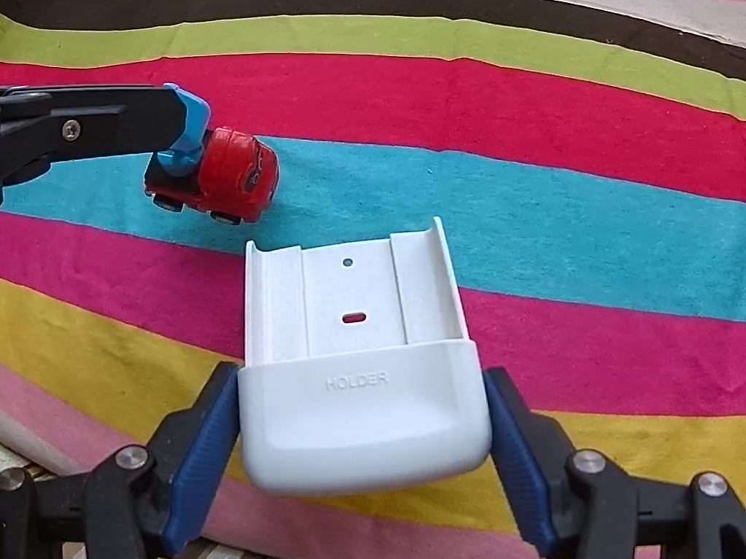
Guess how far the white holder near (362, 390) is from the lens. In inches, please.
Around 4.2 inches.

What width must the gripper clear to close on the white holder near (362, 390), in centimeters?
Maybe 6.0 centimeters.

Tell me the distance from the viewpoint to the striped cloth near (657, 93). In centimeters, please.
Estimated at 20.8 centimeters.

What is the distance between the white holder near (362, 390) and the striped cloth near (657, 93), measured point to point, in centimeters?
23.5 centimeters or so.

